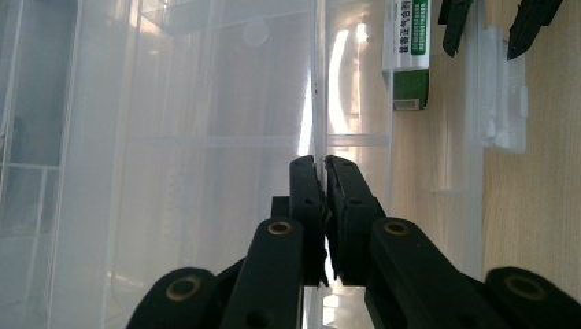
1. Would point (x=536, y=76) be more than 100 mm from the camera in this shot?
Yep
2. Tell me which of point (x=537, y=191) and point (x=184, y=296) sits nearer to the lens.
Point (x=184, y=296)
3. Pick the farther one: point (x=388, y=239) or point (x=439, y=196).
Point (x=439, y=196)
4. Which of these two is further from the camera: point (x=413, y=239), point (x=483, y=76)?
Point (x=483, y=76)
